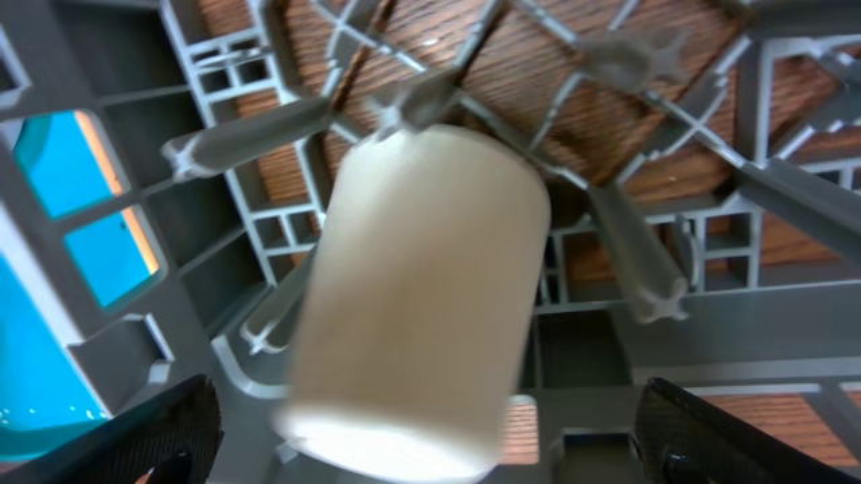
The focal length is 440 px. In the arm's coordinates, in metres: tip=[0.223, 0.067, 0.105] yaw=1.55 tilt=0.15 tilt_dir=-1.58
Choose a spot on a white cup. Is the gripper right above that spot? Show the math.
White cup: at (419, 281)
Spot straight below the gripper: (428, 386)
Gap right in the picture ≈ -0.005 m
Gap up in the picture ≈ 0.016 m
Picture right, in the arm's axes = (cos(yaw), sin(yaw)) = (cos(1.55), sin(1.55)) = (0.021, 1.000)
Picture up, in the arm's axes = (-sin(yaw), cos(yaw)) = (-1.000, 0.021)
Move = gap right · picture right + gap up · picture up = -0.005 · (0.021, 1.000) + 0.016 · (-1.000, 0.021) = (-0.016, -0.005) m
Goal = tip + move = (0.223, 0.067) + (-0.016, -0.005) = (0.207, 0.062) m
Length of the move = √((-0.016)² + (-0.005)²) = 0.017 m
Lined up (within 0.02 m)? 0.017 < 0.02, so yes
